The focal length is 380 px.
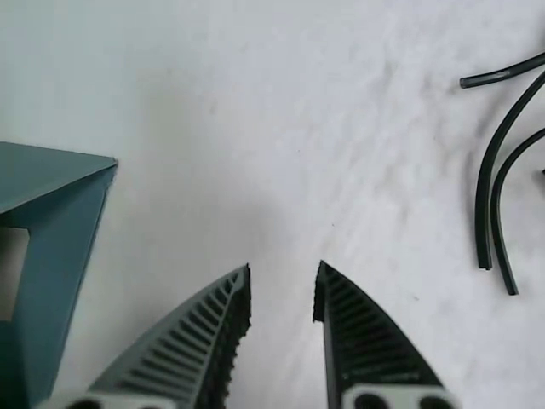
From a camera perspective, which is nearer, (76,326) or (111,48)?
(76,326)

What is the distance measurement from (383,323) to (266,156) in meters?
0.118

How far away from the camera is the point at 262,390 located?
0.176 metres

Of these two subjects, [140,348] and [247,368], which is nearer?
[140,348]

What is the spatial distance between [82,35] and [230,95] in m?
0.111

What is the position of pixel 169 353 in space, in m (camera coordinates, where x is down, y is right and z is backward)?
(0.034, -0.024, -0.088)

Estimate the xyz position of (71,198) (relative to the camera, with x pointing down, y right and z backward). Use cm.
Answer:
(-0.3, -11.4, -21.8)

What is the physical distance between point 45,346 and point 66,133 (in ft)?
0.392

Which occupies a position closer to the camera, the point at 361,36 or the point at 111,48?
the point at 361,36

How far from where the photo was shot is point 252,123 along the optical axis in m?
0.205

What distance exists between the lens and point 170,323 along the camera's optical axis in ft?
0.324

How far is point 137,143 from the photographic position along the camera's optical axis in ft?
0.712

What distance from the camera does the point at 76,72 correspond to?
0.776ft

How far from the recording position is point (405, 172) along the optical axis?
7.21 inches

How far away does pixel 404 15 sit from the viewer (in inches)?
7.87

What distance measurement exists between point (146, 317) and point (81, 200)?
0.077m

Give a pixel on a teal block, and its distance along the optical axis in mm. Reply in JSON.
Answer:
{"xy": [51, 221], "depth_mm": 218}

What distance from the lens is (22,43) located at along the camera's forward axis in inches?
9.90
